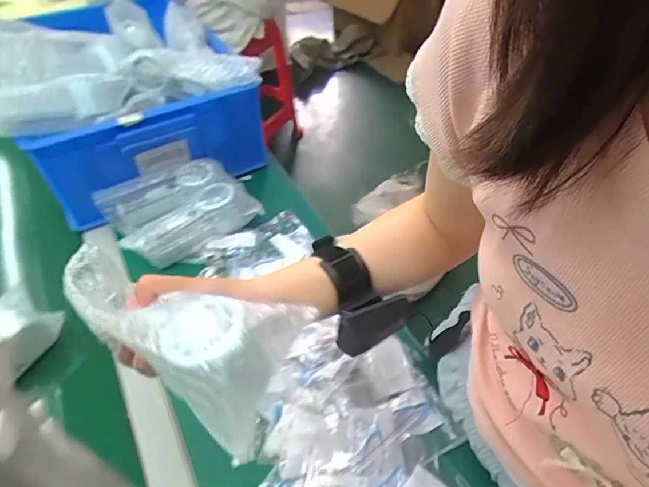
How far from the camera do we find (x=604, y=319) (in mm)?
193

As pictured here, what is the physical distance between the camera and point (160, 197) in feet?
2.294

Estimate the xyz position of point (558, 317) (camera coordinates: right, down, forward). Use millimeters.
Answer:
(115, 37, 215)

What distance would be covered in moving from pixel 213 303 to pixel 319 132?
2078mm

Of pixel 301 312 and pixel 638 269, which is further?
pixel 301 312

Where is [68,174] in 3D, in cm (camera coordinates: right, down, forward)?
(-35.5, -9.5, 65.2)

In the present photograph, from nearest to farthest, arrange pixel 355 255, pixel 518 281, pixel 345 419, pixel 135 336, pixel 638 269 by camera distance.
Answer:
1. pixel 638 269
2. pixel 518 281
3. pixel 135 336
4. pixel 355 255
5. pixel 345 419

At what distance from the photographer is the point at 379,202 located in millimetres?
1371

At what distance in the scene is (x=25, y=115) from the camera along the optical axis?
606 millimetres

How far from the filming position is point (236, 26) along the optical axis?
180.3 centimetres

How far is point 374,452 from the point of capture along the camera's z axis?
0.444m

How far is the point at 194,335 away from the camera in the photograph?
29.3 centimetres

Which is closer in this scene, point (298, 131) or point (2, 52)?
point (2, 52)

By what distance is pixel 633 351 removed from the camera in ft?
0.610

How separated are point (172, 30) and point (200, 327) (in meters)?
0.632

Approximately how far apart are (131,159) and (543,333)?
2.058 ft

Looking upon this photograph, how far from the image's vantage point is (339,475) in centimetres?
44.0

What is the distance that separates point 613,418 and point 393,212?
0.252 m

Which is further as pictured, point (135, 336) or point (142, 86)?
point (142, 86)

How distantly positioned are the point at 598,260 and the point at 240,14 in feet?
6.261

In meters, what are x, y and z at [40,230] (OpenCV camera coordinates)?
(-0.431, -0.018, 0.710)

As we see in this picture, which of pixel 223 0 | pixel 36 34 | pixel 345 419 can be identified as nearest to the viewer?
pixel 345 419

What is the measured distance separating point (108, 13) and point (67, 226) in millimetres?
329
